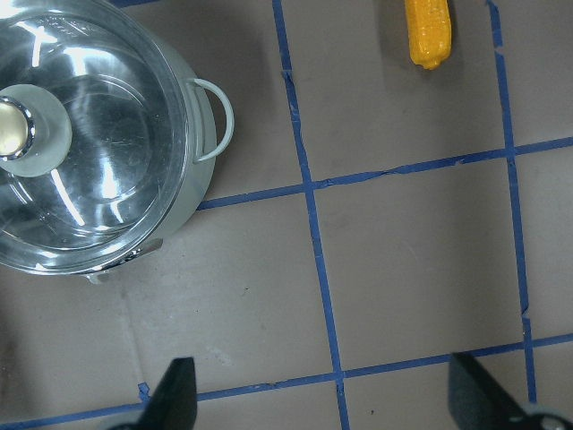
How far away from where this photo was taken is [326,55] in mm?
465

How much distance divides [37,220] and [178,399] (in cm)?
35.8

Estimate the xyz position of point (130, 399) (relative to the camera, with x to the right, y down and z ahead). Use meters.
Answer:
(-0.205, 0.237, 0.522)

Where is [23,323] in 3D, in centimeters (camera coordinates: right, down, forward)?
(-33.3, 13.9, 51.0)

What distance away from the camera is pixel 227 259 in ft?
1.632

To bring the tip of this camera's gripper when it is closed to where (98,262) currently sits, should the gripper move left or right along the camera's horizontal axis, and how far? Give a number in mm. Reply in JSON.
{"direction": "left", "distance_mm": 184}

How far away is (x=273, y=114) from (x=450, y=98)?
0.203 metres

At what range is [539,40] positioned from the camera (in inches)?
18.14

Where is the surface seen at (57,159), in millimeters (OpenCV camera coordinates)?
(-181, -41, 318)

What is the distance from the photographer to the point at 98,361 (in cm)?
51.6

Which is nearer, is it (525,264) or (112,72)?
(112,72)

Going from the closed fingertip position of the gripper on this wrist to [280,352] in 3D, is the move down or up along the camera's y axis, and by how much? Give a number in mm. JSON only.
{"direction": "down", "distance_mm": 114}

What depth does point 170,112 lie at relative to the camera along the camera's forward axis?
355 millimetres

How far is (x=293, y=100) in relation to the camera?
47.2cm

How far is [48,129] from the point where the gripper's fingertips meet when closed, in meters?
0.269

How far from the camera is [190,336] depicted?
20.11 inches

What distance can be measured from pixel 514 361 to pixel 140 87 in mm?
540

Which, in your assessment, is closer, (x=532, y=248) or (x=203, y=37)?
(x=203, y=37)

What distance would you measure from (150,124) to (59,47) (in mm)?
107

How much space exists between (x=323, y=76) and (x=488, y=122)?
0.196m

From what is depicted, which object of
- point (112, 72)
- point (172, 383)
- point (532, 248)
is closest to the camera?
point (172, 383)

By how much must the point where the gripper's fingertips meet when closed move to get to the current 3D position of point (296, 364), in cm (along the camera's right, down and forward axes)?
(-0.5, 12.9, 35.5)

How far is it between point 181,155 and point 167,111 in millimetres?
41

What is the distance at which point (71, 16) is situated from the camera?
0.352 metres

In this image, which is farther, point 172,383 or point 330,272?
point 330,272

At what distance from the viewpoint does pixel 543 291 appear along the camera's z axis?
0.500 meters

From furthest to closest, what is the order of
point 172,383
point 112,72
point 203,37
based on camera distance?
point 203,37, point 112,72, point 172,383
